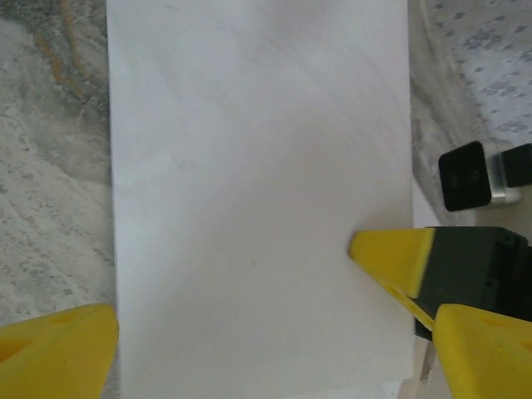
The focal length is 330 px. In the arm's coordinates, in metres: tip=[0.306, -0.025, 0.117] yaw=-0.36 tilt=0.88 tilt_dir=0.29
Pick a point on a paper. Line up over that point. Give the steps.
Paper: pixel (261, 122)
Spot straight below the gripper: (151, 279)
Error right in the picture ≈ 0.047 m
Error up in the picture ≈ 0.079 m
Picture right, in the arm's axes = (cos(yaw), sin(yaw)) = (cos(-0.36), sin(-0.36)) = (0.936, -0.352)
Picture up, in the arm's axes = (-sin(yaw), cos(yaw)) = (0.352, 0.936)
Move = error right * picture right + error up * picture up = 0.047 * (0.936, -0.352) + 0.079 * (0.352, 0.936) = (0.072, 0.057) m
New position = tip + move = (0.306, -0.025) + (0.072, 0.057) = (0.378, 0.032) m
Length of the move = sqrt(0.072^2 + 0.057^2) = 0.092 m
Lined up already (within 0.02 m)? 0.092 >= 0.02, so no
